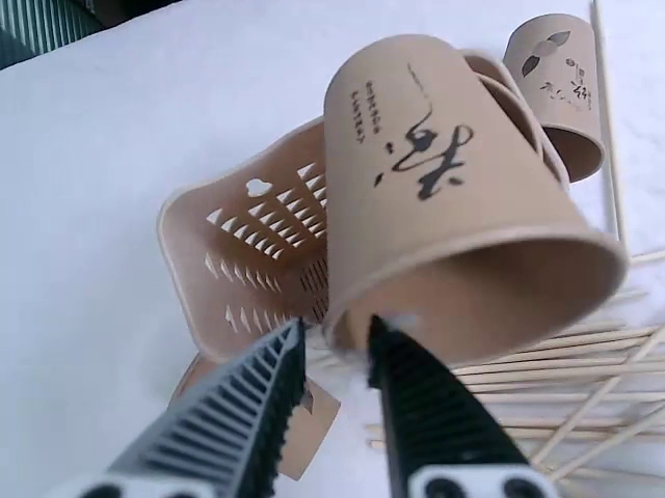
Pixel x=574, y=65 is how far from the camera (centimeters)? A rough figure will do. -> 27cm
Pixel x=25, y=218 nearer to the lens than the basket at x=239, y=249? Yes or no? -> no
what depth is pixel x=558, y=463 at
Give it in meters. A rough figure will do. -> 0.28m
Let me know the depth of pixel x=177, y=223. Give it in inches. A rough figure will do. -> 7in
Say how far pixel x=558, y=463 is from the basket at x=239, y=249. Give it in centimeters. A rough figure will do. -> 23cm
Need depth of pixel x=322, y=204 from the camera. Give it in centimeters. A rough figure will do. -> 25cm
